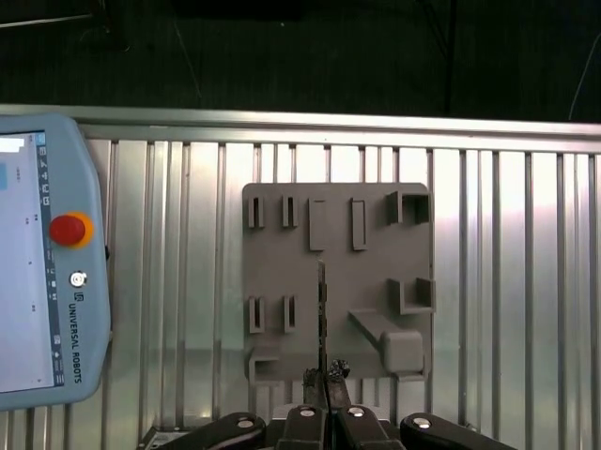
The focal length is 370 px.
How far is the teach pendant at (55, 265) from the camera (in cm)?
37.3
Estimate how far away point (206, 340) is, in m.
0.406
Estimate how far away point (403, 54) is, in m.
1.241
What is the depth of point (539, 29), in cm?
128.2
